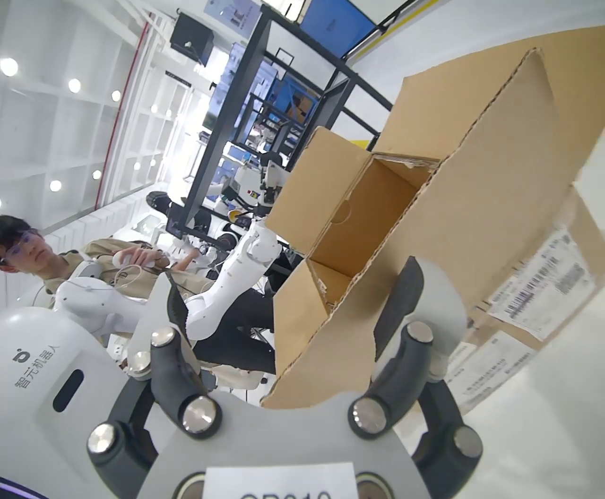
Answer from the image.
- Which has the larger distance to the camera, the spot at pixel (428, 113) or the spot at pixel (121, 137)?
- the spot at pixel (121, 137)
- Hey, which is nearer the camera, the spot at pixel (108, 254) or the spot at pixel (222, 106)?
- the spot at pixel (222, 106)
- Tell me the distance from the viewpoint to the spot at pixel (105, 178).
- about 470.1 cm
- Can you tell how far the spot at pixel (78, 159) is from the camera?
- about 396.2 cm
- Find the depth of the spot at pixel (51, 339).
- about 36.2 cm
